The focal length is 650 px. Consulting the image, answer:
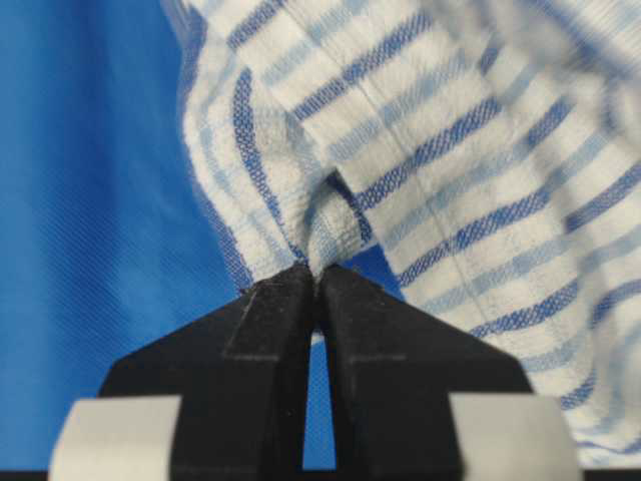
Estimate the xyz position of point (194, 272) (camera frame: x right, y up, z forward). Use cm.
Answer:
(-4.1, -0.7, 22.0)

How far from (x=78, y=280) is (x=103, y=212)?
0.024 m

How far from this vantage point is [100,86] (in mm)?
216

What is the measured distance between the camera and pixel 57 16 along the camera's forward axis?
21.5 cm

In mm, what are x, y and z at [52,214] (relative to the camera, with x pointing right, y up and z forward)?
(-89, 12, 218)

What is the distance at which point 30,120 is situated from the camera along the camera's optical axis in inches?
8.55

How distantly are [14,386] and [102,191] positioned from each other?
0.072 metres

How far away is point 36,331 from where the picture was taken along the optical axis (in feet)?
0.718

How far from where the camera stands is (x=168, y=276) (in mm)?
220

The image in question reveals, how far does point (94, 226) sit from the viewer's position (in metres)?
0.219

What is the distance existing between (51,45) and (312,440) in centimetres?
15.8

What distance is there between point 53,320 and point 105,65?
0.087 m

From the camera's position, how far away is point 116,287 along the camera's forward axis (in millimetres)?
221

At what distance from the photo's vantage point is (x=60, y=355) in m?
0.219

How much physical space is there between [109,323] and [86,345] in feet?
0.035

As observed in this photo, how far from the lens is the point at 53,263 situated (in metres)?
0.219

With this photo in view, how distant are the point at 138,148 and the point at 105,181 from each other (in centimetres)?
1.6

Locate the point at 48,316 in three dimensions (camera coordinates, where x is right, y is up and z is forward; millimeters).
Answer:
(-90, -22, 219)
